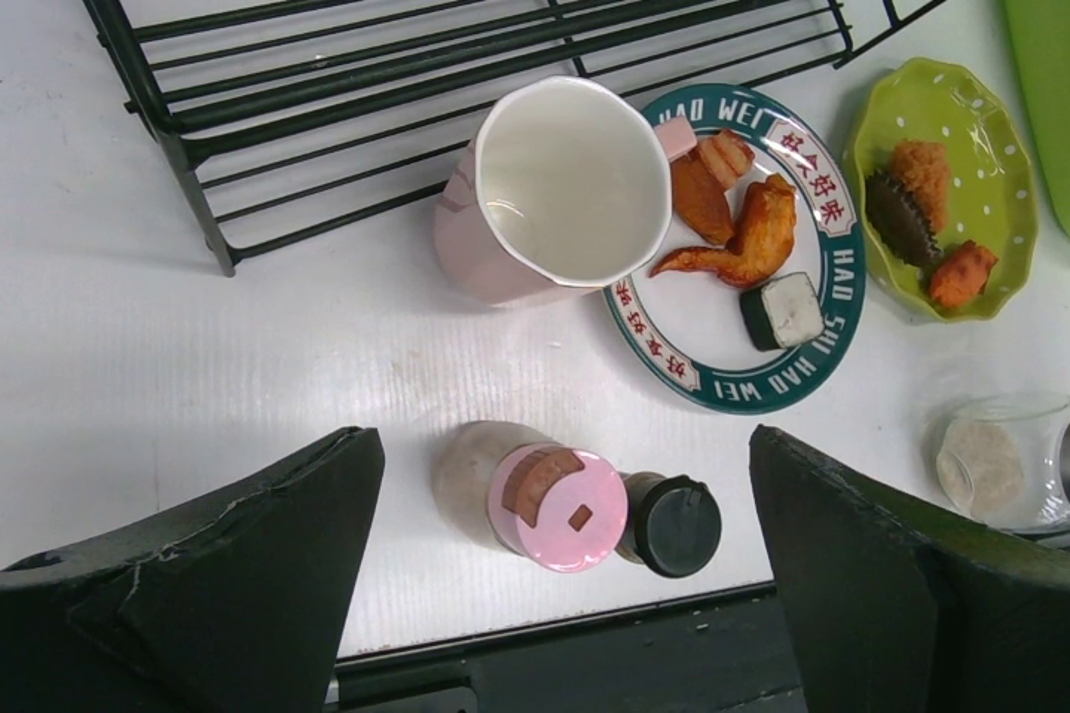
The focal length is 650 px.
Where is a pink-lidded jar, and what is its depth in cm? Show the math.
Position in the image: (526, 493)
Edges: (510, 551), (550, 440)
Apparent span = sqrt((550 - 510)**2 + (551 - 440)**2) = 118 px
Actual span ~ 4.6 cm
Depth = focal length * actual span / apparent span = 650 * 4.6 / 118 = 25.3 cm
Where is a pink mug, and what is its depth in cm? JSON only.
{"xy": [553, 207], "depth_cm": 31.6}
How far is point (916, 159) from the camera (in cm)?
42.6
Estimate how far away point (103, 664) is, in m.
0.062
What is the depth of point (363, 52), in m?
0.322
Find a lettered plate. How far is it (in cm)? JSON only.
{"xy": [676, 308], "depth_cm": 38.3}
